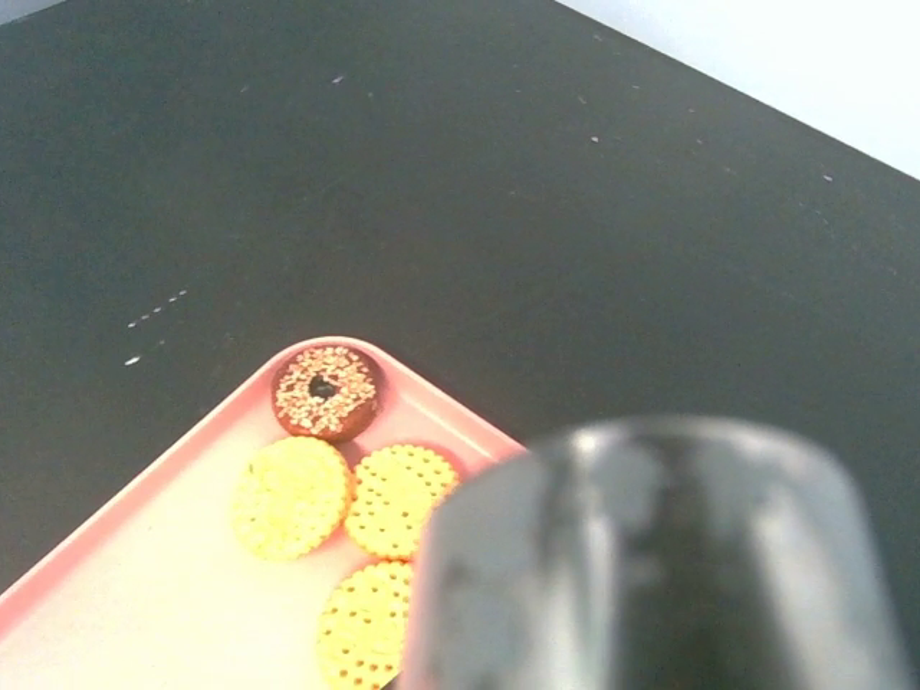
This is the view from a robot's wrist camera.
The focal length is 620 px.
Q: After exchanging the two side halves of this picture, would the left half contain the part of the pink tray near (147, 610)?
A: no
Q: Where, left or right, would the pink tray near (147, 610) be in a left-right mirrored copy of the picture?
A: right
